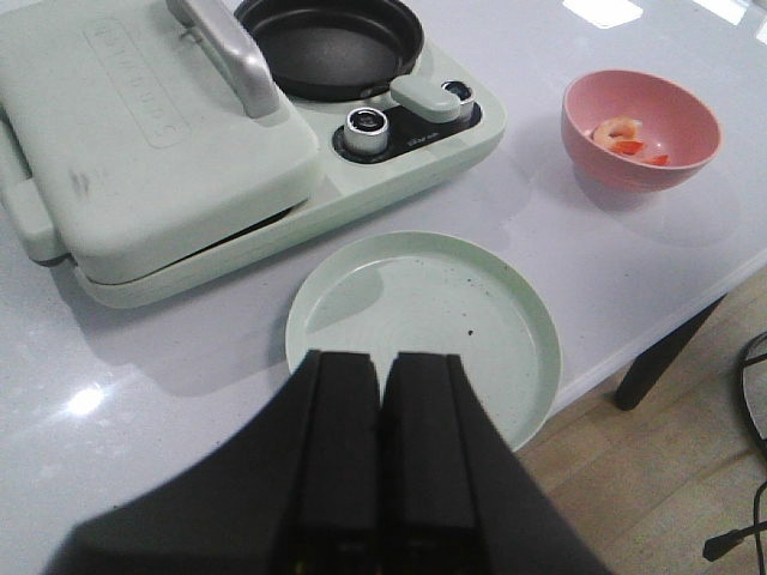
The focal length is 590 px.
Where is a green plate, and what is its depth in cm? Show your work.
Pixel: (396, 292)
Opposite edges: (306, 279), (560, 370)
Span in the image = sqrt((560 - 306)^2 + (370 - 279)^2) = 270 px
Physical span: about 18.4 cm
Depth = focal length * physical span / span in the image = 590 * 18.4 / 270 = 40.2 cm
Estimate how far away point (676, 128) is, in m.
0.544
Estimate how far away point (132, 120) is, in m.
0.380
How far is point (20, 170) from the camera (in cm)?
37.9
